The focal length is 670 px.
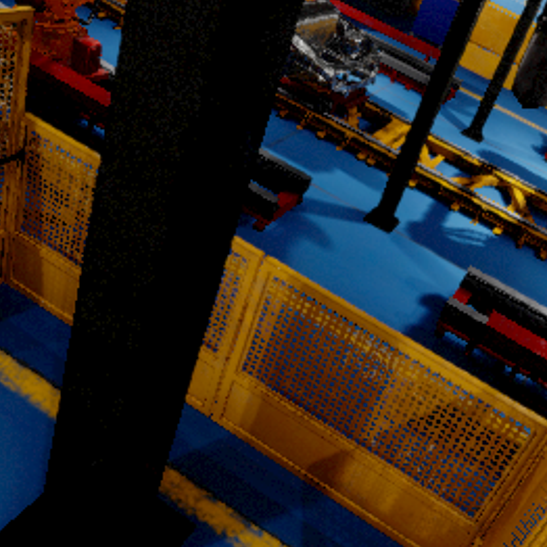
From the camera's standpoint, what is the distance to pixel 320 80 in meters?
9.10

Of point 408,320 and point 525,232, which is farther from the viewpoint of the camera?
point 525,232

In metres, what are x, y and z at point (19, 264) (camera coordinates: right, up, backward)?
(-1.85, 0.13, -5.59)

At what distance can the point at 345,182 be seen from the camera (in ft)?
27.4

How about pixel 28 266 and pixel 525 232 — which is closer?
pixel 28 266

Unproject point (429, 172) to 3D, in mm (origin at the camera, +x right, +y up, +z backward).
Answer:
(2110, 1380, -8658)

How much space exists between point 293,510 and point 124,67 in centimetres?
335

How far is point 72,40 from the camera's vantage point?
776 centimetres

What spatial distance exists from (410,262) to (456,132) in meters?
4.25

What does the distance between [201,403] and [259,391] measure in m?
0.59

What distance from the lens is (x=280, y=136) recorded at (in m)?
8.85

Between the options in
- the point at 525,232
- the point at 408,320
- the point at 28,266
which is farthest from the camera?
the point at 525,232

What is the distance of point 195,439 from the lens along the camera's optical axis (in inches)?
198

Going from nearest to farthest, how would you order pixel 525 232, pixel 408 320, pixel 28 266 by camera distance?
pixel 28 266, pixel 408 320, pixel 525 232

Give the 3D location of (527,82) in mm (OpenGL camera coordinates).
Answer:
(2319, 1753, -5635)

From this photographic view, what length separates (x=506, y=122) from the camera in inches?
461

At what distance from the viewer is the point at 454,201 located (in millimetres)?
8553

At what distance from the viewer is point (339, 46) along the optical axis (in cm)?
983

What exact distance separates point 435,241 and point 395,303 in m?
1.48

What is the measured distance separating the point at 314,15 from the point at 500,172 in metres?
3.54

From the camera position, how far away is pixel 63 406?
3.47 m

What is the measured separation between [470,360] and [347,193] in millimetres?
2771
